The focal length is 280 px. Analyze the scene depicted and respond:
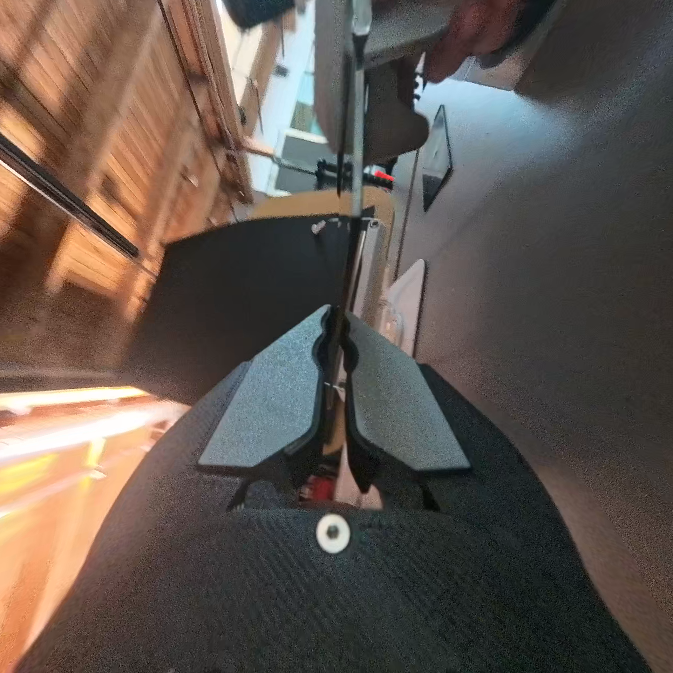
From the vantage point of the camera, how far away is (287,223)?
40.7 cm

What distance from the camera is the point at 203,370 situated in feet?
1.279

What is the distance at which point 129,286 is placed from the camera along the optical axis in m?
3.760

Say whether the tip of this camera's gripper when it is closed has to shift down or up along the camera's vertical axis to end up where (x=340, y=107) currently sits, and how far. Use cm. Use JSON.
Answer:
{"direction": "up", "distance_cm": 8.8}

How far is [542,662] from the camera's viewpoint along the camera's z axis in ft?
0.123

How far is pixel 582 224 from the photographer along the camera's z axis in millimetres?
165

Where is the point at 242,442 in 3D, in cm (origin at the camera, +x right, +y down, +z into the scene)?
(-2.3, 2.6, 7.0)

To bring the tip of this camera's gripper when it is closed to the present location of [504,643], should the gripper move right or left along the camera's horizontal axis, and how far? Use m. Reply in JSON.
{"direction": "right", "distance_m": 0.023}

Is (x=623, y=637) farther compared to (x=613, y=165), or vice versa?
(x=613, y=165)

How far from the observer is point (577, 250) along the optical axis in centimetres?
16.4

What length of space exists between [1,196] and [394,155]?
11.632 feet

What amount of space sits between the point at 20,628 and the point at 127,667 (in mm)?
5553

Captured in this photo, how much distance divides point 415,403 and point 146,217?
4.969m

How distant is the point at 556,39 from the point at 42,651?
0.403 m

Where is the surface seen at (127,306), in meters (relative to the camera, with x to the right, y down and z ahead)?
(-2.758, -0.395, 3.725)

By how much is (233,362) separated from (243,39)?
7.099m

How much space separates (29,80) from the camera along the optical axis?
225.8 centimetres

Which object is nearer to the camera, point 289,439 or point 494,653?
point 494,653

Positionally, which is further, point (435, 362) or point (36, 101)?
point (36, 101)

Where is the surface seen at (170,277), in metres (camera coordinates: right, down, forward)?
(-0.302, -0.108, 0.512)

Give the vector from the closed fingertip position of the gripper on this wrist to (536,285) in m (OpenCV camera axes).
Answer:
(0.134, -0.020, 0.036)

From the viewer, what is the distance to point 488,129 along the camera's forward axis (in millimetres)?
303

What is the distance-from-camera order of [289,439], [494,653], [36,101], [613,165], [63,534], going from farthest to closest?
[63,534], [36,101], [613,165], [289,439], [494,653]

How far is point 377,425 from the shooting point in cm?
7.5

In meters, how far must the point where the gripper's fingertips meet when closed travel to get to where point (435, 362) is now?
0.188

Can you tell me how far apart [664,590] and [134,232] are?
499.5 centimetres

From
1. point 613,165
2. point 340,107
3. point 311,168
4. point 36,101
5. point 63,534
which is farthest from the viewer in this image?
point 63,534
